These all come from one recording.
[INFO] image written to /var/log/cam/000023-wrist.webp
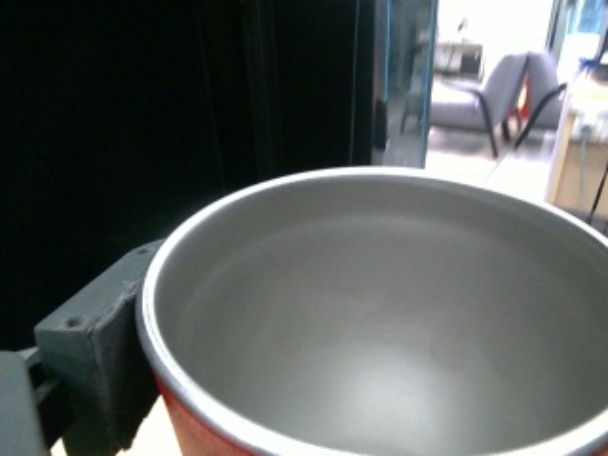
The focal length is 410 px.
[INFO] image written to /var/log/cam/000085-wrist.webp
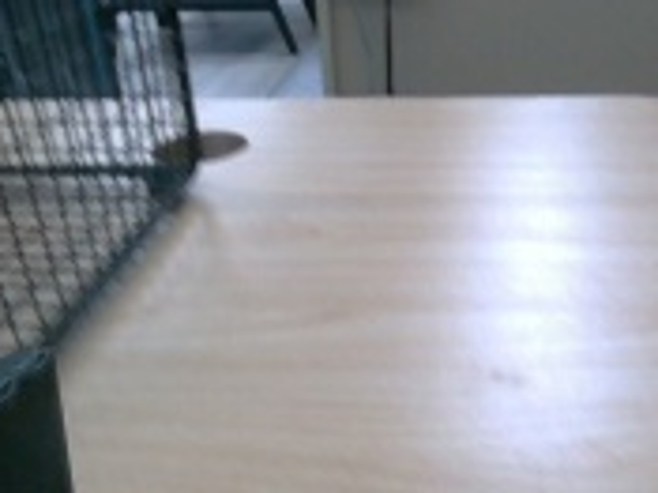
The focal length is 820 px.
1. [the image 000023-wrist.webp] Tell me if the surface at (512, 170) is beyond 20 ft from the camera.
No
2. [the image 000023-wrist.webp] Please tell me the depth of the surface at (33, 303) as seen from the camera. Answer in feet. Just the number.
3.5
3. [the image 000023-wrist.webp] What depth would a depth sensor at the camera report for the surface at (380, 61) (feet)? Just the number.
4.6
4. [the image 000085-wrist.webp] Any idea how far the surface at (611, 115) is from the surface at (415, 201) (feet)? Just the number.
0.5
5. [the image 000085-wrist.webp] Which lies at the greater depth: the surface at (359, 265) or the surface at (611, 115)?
surface at (611, 115)
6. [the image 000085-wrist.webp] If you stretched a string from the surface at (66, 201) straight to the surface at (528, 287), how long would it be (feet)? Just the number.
0.7
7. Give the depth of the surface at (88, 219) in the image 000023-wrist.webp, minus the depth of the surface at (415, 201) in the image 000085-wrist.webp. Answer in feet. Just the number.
2.6
